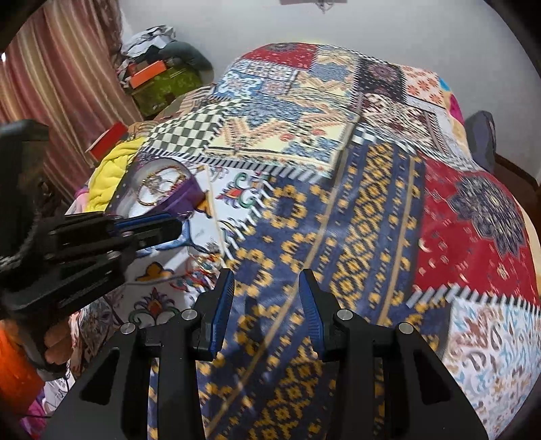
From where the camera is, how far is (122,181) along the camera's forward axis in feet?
0.962

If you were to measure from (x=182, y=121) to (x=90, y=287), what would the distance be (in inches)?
11.43

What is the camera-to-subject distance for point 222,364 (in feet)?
0.396

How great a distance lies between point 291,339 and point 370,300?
0.064 meters

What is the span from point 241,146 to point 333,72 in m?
0.456

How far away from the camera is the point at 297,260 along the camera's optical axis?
16.2 cm

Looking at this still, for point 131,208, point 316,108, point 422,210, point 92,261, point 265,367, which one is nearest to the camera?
point 92,261

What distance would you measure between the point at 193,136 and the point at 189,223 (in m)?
0.155

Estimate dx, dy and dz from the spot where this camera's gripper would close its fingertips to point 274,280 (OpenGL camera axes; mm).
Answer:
(7, -6, -25)

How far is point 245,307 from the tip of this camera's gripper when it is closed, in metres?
0.033

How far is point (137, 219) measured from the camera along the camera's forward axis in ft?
0.463

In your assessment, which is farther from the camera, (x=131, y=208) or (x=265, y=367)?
(x=131, y=208)

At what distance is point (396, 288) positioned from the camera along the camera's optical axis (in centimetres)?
12.7

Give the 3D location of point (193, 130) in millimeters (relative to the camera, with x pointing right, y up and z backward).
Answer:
(-106, 141, -281)

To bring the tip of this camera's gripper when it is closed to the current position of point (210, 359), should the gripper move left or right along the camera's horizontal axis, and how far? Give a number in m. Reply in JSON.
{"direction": "left", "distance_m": 0.021}

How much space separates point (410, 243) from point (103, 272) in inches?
8.56

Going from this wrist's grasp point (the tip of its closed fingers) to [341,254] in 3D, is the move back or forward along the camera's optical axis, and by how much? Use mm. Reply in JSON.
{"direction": "forward", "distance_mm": 30}

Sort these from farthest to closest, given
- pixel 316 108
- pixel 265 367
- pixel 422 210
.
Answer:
pixel 316 108
pixel 422 210
pixel 265 367

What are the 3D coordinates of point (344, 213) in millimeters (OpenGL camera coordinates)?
(70, 9, -172)

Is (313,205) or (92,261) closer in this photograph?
(92,261)

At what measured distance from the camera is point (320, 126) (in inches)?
8.80

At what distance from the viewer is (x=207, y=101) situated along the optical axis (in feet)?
1.546

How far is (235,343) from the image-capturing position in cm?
12.9

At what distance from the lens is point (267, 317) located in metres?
0.139

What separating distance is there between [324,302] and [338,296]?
64 mm

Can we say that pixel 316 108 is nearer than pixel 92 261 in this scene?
No

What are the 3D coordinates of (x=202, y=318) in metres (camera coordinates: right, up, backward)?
(-0.025, -0.039, -0.077)
